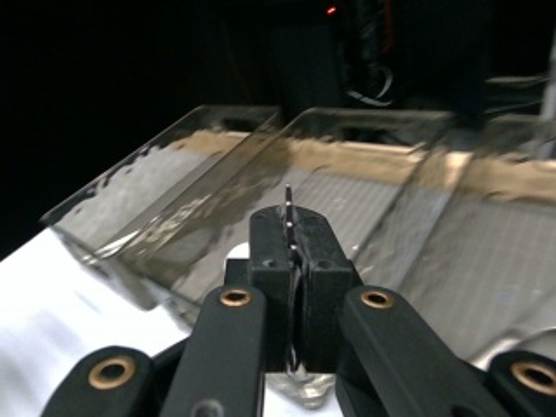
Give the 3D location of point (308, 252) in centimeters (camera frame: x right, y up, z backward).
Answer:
(0.6, -1.0, -8.2)

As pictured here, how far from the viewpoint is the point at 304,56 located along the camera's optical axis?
1.411 metres

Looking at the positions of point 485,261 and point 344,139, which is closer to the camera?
point 485,261

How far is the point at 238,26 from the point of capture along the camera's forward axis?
1444 mm

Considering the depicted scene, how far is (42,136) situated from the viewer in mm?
924

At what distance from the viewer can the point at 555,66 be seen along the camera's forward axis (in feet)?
4.457

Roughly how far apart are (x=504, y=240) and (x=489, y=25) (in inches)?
47.97

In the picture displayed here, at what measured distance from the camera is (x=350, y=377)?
7.4 centimetres

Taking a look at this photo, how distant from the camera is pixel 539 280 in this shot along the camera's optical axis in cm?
28.1

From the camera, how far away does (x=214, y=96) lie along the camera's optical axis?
1.430m

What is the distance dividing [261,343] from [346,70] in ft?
5.204

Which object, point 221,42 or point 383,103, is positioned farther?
point 383,103

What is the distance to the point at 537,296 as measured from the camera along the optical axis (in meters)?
0.273

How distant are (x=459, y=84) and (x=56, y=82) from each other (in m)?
1.401

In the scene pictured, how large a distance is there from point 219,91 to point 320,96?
38.9 centimetres

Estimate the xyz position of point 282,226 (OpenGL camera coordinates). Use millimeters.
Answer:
(1, -5, -97)

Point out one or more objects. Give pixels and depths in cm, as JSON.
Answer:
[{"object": "fork", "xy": [291, 228], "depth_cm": 9.6}]

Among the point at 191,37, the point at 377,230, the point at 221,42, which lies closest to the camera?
the point at 377,230
